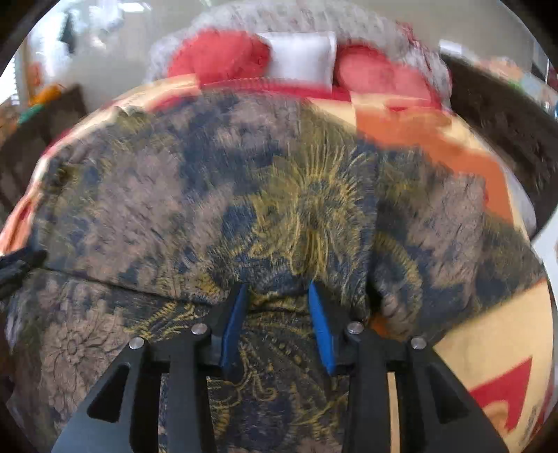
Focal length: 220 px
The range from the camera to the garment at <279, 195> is 6 inches.
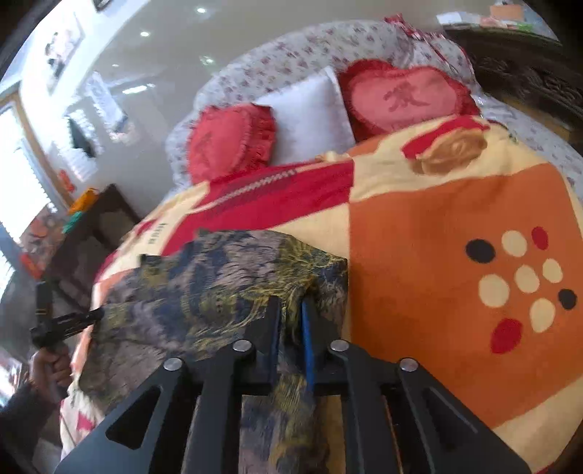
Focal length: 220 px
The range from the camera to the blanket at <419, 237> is 6 inches.
